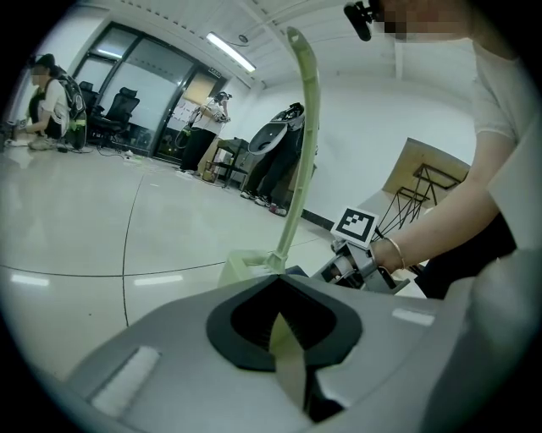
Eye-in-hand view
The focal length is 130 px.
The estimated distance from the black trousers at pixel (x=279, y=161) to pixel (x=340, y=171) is 82 cm.
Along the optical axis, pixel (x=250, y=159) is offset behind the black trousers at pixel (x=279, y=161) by 88 cm.
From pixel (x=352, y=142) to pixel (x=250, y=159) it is 170 cm.
